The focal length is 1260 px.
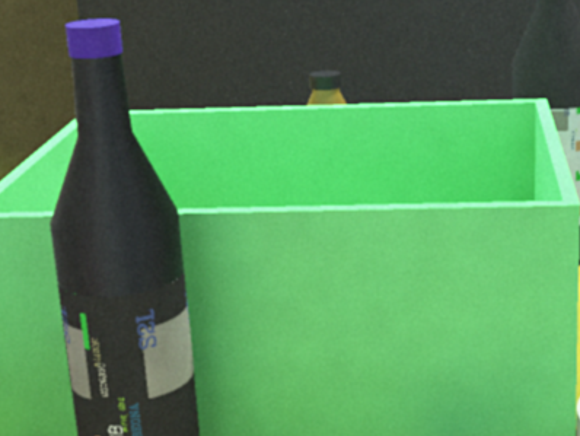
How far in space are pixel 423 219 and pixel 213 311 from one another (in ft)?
0.498

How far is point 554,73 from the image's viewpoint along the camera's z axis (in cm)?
110.3

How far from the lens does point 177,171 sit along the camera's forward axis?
1.113 metres

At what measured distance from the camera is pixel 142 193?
0.733m

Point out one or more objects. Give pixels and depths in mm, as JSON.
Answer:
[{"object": "bottle", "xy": [123, 302], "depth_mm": 735}]

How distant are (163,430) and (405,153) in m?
0.406

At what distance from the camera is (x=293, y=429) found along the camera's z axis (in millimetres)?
852

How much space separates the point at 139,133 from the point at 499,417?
43.7 cm

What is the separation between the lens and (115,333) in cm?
74.0

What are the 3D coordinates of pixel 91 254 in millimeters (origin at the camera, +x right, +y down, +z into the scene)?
(-113, 21, 727)

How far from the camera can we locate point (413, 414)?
2.750ft

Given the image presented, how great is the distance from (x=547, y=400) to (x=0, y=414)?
37.2cm

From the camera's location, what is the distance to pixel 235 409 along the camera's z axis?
853mm

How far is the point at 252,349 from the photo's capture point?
0.837m

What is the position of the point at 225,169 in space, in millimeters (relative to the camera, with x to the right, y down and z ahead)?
(-56, -42, 1107)
